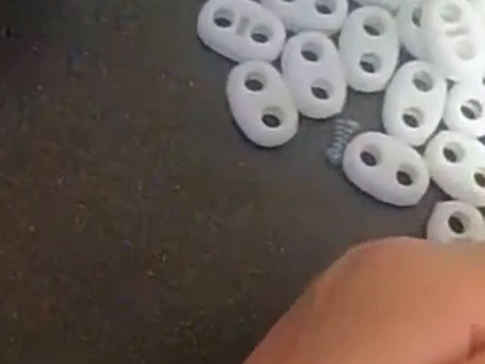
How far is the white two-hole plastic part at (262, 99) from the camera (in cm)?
20.9
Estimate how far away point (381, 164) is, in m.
0.209
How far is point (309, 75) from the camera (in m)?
0.210
